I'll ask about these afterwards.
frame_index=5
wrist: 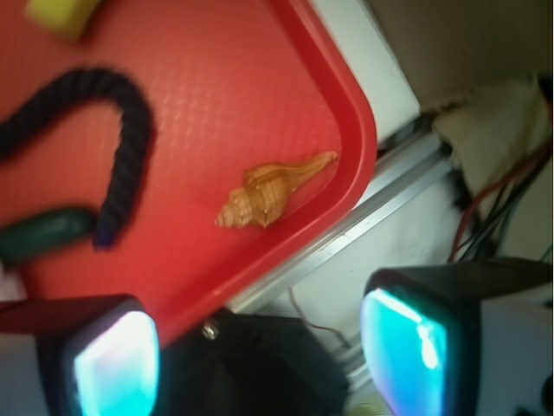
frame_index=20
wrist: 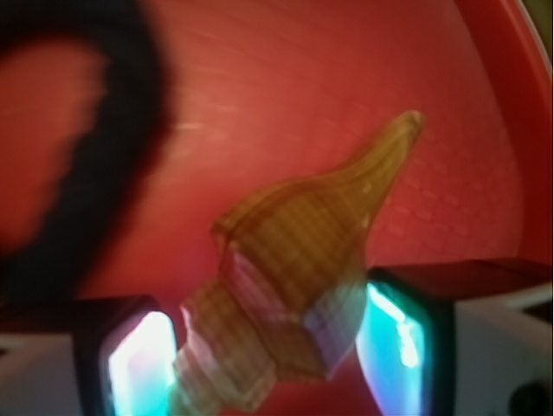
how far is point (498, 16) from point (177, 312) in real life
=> About 13.3 centimeters
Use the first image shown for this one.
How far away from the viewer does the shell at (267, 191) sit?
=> About 15.7 centimeters
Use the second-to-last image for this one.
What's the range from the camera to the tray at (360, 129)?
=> About 17.1 centimeters
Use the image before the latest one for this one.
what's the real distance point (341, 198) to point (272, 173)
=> About 4.8 centimeters
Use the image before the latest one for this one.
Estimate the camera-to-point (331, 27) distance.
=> About 17.9 centimeters
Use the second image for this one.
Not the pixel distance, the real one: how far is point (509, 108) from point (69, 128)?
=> About 13.7 centimeters
